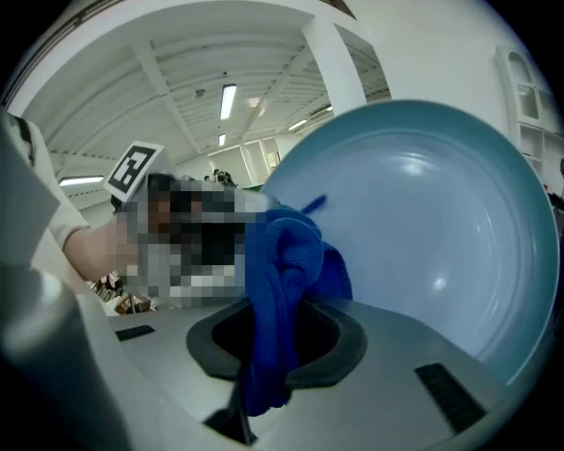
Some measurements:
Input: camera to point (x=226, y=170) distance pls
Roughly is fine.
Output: 506 centimeters
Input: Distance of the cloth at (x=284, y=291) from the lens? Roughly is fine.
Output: 8 centimeters
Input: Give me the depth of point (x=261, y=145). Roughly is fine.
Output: 476 centimeters
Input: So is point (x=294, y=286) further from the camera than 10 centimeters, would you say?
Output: No
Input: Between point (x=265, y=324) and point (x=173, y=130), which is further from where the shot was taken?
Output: Point (x=173, y=130)
